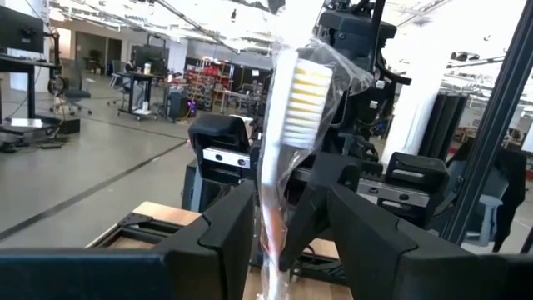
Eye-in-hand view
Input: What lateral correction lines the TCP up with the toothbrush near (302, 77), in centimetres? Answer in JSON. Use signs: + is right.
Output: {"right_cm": 0.3}
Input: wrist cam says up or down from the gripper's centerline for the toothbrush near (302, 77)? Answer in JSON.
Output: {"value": "up"}
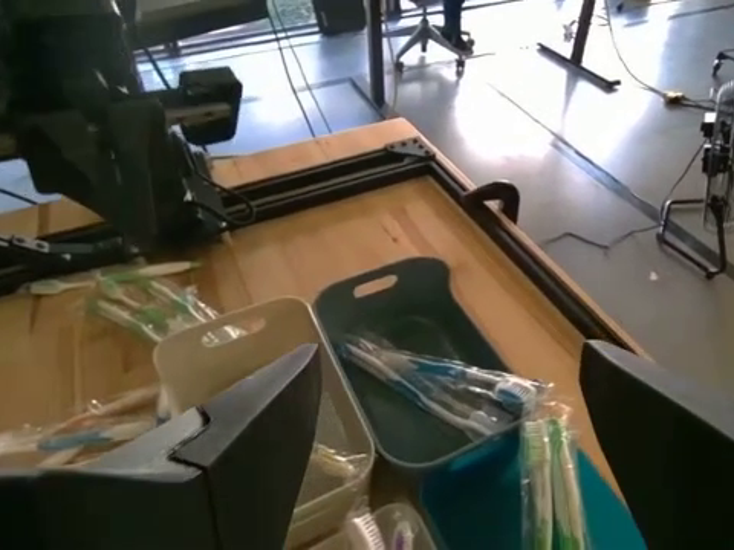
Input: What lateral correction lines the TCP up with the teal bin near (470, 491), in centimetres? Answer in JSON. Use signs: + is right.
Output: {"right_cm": 3.4}
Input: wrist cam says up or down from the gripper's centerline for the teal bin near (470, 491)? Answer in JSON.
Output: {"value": "down"}
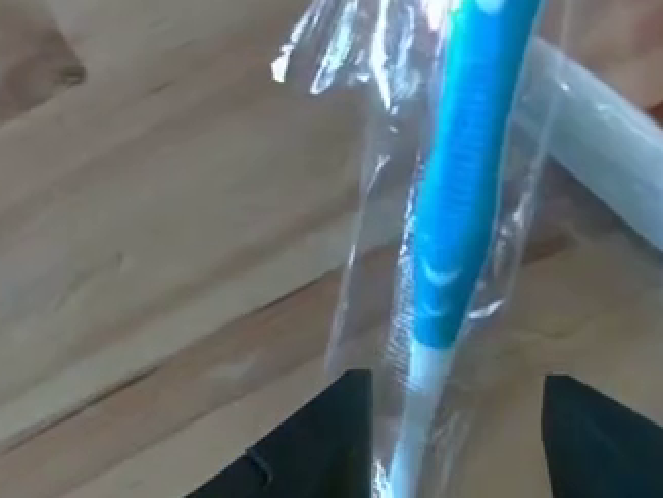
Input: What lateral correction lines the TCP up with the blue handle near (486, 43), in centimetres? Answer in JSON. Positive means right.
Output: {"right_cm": 0.2}
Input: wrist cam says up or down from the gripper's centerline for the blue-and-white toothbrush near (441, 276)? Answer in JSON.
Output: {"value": "up"}
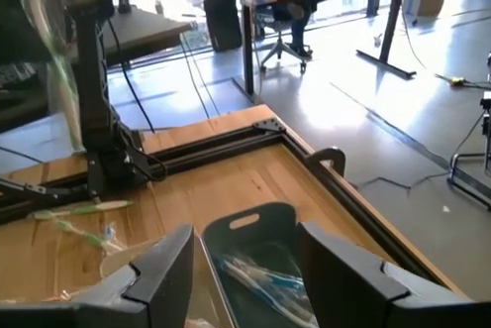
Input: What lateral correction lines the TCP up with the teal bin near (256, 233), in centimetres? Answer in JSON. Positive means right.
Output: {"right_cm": 4.5}
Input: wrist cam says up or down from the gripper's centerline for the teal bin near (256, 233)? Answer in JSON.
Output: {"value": "down"}
